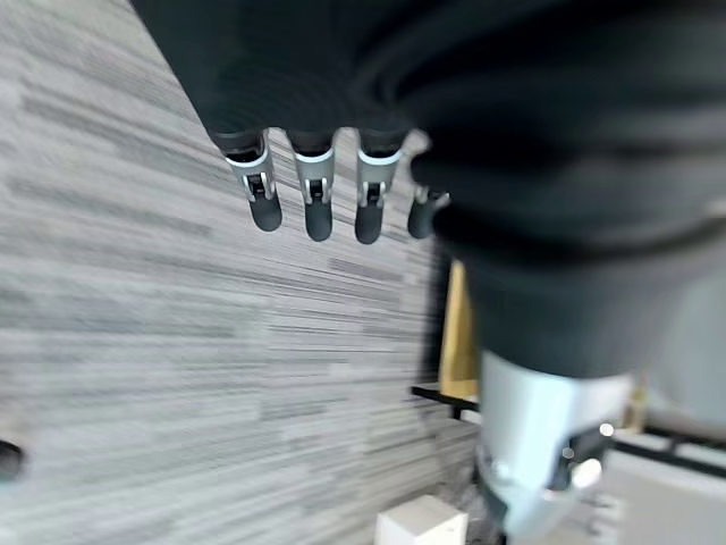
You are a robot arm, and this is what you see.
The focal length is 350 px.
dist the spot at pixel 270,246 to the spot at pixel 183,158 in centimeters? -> 22.8
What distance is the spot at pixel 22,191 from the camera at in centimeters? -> 48.5
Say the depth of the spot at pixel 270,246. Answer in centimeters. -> 77.1
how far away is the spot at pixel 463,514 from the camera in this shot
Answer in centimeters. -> 115.7
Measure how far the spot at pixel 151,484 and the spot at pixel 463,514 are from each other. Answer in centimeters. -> 94.7
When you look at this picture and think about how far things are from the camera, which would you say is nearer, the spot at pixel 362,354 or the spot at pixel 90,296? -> spot at pixel 90,296
